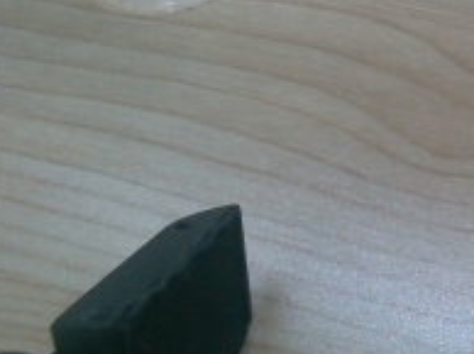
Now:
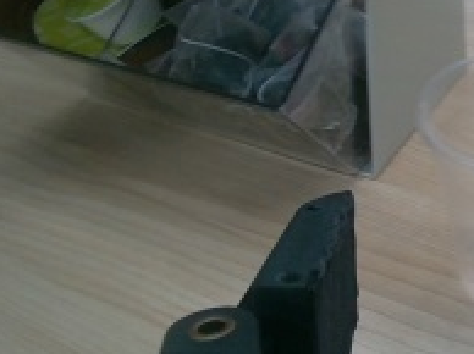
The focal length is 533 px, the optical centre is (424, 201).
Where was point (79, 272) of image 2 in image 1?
out of view
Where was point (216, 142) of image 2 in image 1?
out of view
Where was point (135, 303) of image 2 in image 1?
out of view
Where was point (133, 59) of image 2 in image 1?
out of view
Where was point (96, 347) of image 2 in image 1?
out of view
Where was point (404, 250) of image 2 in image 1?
out of view
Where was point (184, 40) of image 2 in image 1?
out of view
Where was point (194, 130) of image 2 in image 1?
out of view
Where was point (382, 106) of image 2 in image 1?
out of view
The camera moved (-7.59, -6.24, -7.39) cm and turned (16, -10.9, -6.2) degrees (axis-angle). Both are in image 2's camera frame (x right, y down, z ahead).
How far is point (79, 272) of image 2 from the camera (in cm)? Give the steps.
In image 1: out of view, so can't triangulate
Depth by eye ≈ 27.4 cm
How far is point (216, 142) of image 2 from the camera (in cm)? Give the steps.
In image 1: out of view, so can't triangulate
Depth by eye ≈ 34.3 cm
